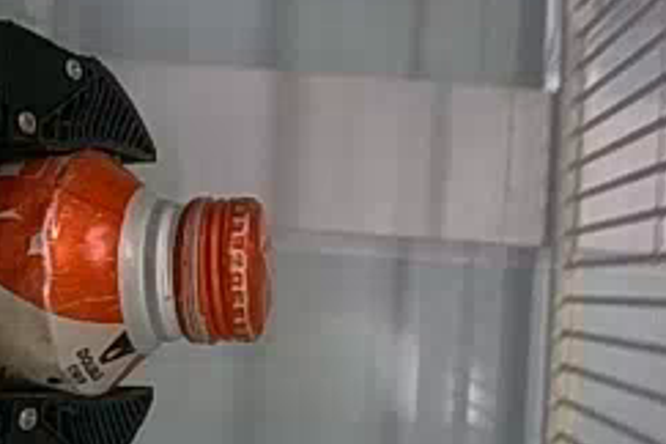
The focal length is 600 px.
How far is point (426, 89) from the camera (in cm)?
31.0
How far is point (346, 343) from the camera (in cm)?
32.4
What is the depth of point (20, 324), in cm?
13.3
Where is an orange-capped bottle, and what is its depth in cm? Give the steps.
Position in the image: (31, 269)
Opposite edges: (57, 157), (57, 387)
Span in the image = 387 - 157 = 230 px
True span ≈ 5.5 cm
Depth = focal length × true span / span in the image = 600 × 5.5 / 230 = 14.3 cm
